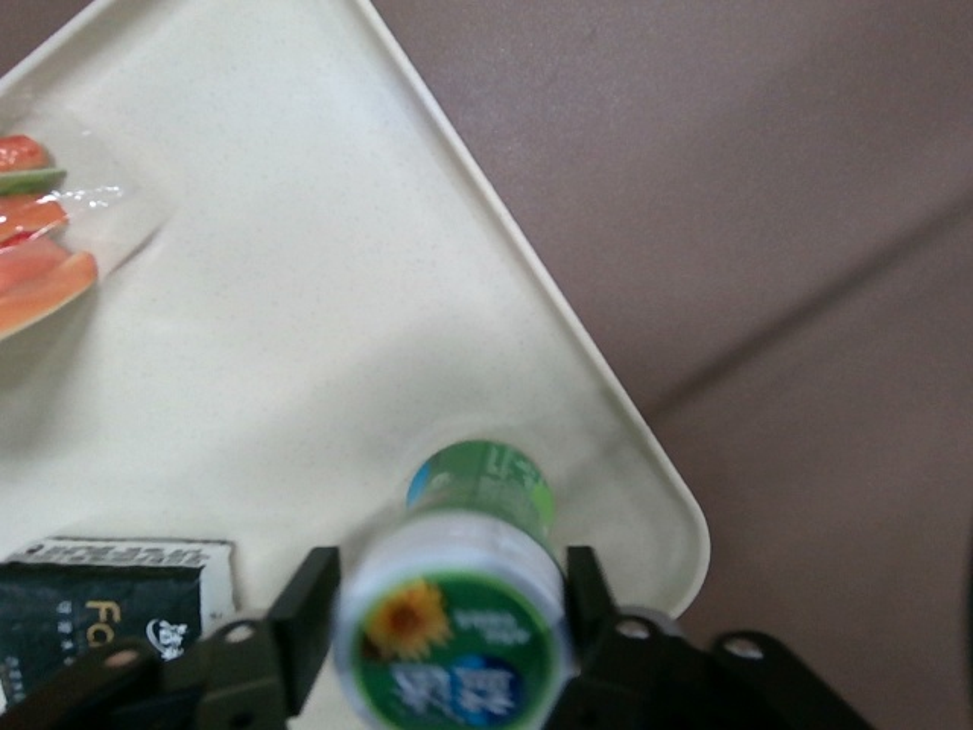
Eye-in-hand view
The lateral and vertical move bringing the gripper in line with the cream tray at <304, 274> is fifty-three millimetres left and seventy-eight millimetres up.
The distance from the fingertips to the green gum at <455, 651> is thirty-two millimetres.
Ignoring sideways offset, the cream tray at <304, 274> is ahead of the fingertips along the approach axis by fifty millimetres.
